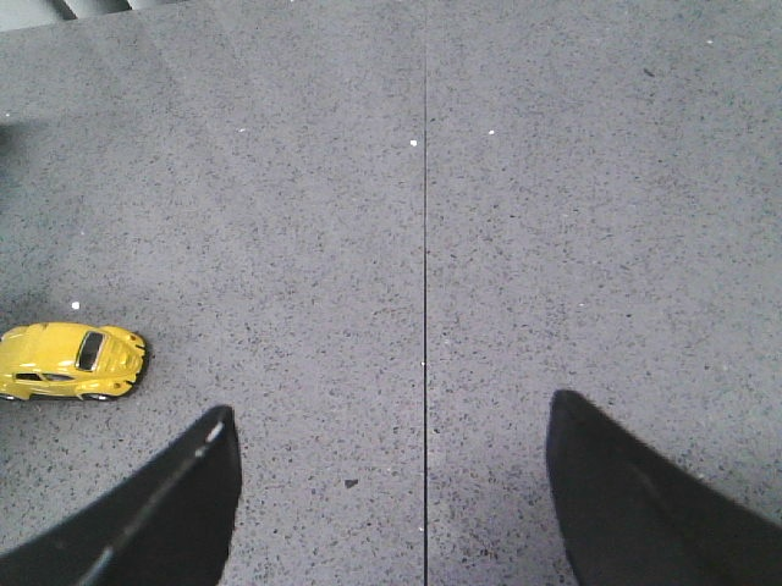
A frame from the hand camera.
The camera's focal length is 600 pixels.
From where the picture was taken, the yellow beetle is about 0.373 meters away.
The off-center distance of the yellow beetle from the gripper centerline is 0.210 meters left.
